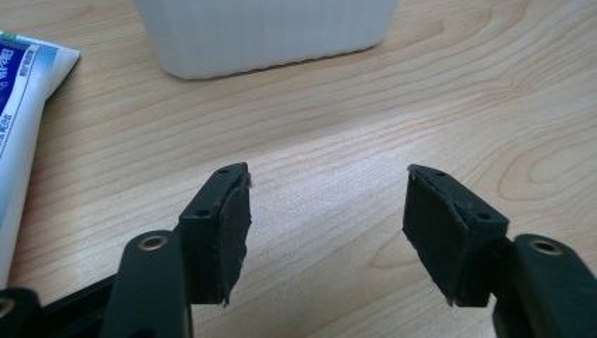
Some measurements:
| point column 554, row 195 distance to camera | 14.9cm |
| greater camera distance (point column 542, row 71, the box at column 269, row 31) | Point column 542, row 71 |
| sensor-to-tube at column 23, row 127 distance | 11.7cm |
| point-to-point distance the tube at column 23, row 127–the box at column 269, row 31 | 11.3cm |
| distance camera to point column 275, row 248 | 12.4cm |
